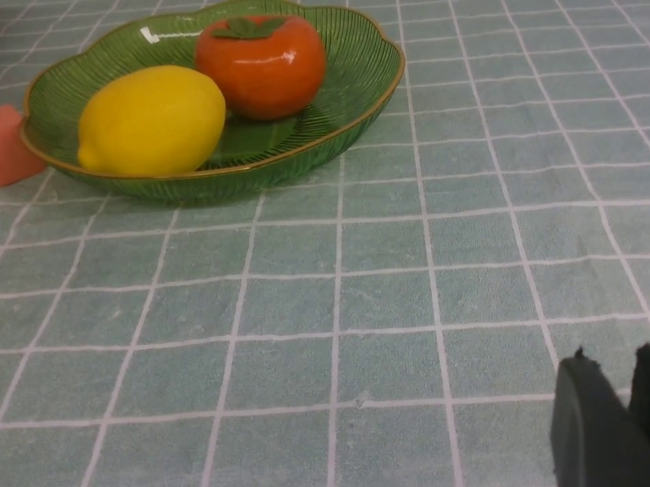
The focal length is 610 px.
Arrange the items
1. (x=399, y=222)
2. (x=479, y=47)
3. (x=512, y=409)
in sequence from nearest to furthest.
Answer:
(x=512, y=409) → (x=399, y=222) → (x=479, y=47)

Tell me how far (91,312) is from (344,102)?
0.731ft

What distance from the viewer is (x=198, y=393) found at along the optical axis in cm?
27.0

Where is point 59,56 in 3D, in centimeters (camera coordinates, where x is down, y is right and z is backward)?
(-16.6, -23.4, -57.2)

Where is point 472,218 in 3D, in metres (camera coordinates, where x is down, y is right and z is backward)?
(-0.014, 0.081, -0.333)

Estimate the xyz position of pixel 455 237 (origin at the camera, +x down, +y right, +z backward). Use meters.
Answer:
(-0.003, 0.070, -0.325)

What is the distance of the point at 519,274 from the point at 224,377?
150mm

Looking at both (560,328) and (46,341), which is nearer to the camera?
(560,328)

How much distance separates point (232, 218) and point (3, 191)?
160mm

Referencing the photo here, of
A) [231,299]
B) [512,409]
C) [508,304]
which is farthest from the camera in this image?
[231,299]

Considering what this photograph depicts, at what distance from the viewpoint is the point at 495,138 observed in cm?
39.1

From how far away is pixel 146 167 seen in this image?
13.81 inches

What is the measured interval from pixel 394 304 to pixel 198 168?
0.155m

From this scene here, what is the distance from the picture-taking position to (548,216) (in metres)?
0.328

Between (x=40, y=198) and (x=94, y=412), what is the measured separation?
0.596 ft

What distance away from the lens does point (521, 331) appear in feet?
0.893

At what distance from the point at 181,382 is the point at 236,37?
229mm

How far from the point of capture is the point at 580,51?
1.532ft

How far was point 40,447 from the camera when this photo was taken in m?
0.261

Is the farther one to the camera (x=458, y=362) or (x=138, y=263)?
(x=138, y=263)

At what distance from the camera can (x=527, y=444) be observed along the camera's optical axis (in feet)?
0.759

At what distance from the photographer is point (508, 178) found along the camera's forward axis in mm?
357

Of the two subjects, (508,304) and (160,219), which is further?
(160,219)
